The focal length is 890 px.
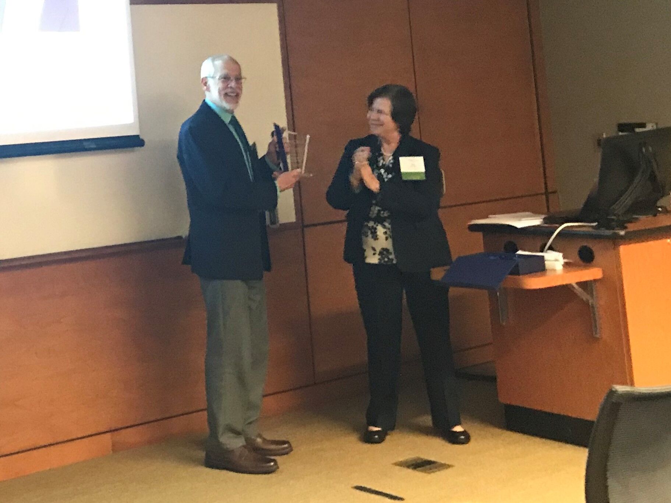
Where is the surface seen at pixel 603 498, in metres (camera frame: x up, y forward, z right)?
(-0.37, 1.32, 0.40)

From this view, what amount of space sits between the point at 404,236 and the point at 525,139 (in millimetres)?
2072

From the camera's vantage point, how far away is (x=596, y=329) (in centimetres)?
337

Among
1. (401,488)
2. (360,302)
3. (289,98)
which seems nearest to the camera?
(401,488)

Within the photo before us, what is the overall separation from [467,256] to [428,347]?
468 mm

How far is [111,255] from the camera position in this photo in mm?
4027

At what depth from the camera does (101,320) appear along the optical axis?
4012mm

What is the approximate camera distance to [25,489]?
3.61m

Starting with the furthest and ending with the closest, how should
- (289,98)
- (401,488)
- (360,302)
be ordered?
(289,98) > (360,302) > (401,488)

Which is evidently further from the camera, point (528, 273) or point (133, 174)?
point (133, 174)

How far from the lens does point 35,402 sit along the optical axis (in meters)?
3.85

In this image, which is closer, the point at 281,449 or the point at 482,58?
the point at 281,449

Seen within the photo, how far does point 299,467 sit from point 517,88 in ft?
9.35

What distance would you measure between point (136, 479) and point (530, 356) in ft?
5.50

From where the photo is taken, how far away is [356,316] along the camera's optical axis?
4.77m

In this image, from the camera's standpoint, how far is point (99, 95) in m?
3.90

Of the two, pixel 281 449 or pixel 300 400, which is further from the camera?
pixel 300 400

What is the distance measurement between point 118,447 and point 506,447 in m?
1.73

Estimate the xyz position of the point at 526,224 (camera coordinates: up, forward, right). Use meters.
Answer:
(0.11, 3.65, 0.78)

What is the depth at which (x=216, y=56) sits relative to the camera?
3.56 metres

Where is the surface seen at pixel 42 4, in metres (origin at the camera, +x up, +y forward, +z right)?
(1.03, 3.73, -1.22)

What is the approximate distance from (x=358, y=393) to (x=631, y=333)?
183 centimetres

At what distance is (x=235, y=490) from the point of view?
336cm
